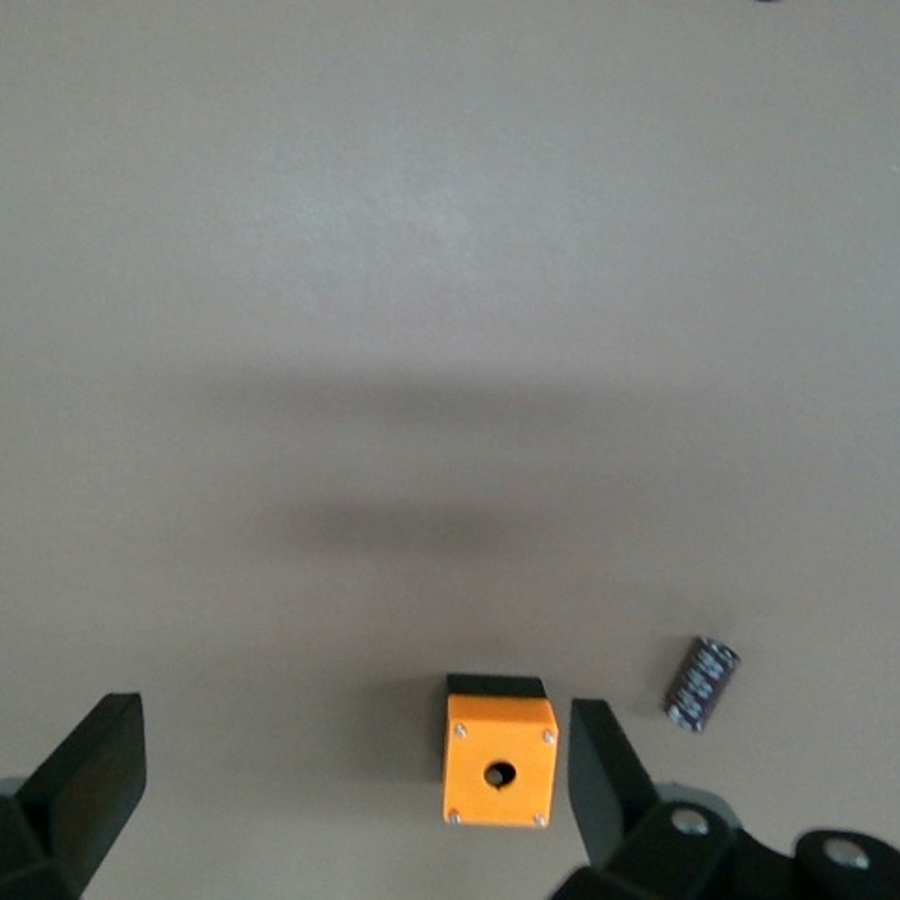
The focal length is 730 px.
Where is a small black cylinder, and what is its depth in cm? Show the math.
Location: (705, 681)
Edge pixels: (677, 722), (721, 641)
Size in the image = √((721 − 677)² + (722 − 641)²) = 92 px
Actual size ≈ 6.6 cm
Distance from the camera = focal length × actual size ÷ size in the image = 730 × 6.6 ÷ 92 = 52.4 cm
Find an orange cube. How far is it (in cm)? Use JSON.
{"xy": [499, 760], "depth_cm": 48.4}
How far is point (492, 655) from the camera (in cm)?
53.5
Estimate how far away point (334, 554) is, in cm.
51.8
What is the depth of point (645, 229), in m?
0.470
